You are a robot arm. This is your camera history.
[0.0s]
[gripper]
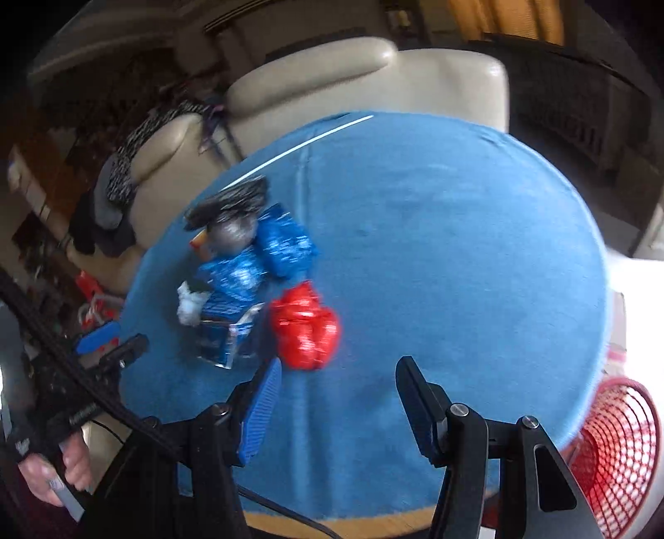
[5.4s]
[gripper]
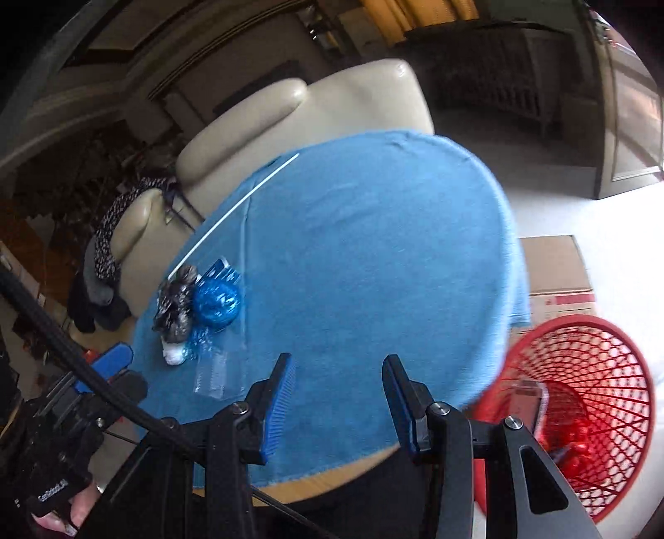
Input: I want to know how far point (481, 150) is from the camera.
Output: 1.300 m
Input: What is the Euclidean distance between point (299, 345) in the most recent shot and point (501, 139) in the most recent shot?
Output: 1.928 m
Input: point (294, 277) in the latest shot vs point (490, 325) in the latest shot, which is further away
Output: point (294, 277) in the latest shot
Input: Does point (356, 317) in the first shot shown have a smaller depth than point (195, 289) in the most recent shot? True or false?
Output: true
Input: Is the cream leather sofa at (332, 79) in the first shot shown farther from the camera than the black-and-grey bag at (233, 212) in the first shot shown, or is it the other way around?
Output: the cream leather sofa
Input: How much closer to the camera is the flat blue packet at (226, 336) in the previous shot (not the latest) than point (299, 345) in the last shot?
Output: 0.081 m
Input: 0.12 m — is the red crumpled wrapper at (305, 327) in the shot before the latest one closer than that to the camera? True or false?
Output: false
